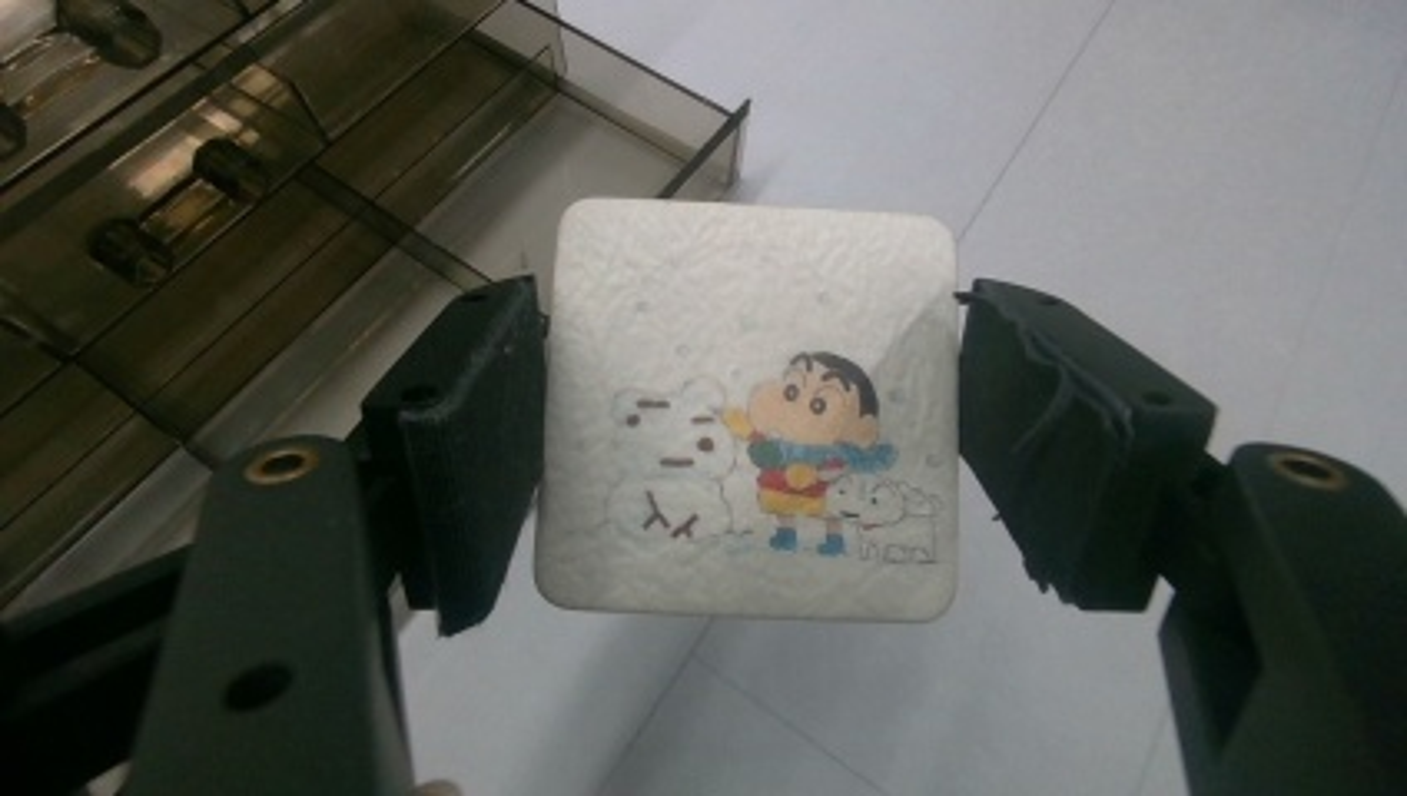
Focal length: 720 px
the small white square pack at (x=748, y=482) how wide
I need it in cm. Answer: 5
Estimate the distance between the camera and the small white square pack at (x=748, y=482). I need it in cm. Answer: 9
